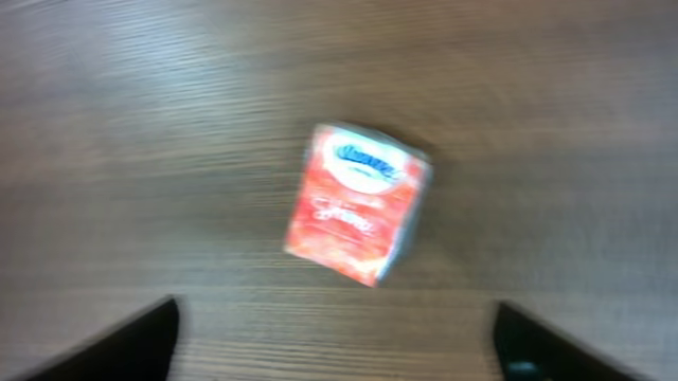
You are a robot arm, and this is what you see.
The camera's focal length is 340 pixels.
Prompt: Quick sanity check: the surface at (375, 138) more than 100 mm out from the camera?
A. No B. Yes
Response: B

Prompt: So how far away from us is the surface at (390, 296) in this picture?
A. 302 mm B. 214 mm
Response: B

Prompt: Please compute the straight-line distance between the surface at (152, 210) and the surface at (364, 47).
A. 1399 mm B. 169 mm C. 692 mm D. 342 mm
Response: B

